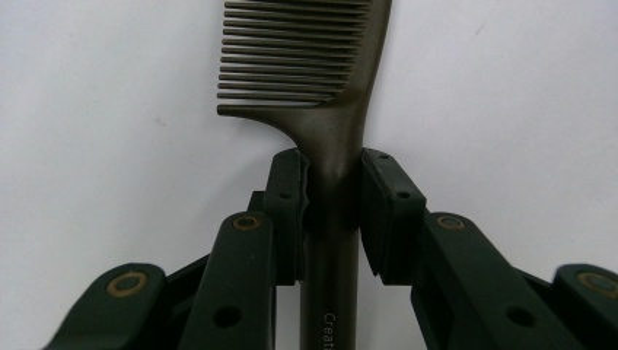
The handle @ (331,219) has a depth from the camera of 8.8cm.
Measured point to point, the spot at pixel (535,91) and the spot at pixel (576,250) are 5.9cm apart.
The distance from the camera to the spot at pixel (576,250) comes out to 11.3cm.
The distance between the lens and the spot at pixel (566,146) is 10.8cm.
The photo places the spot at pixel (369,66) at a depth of 8.5cm.
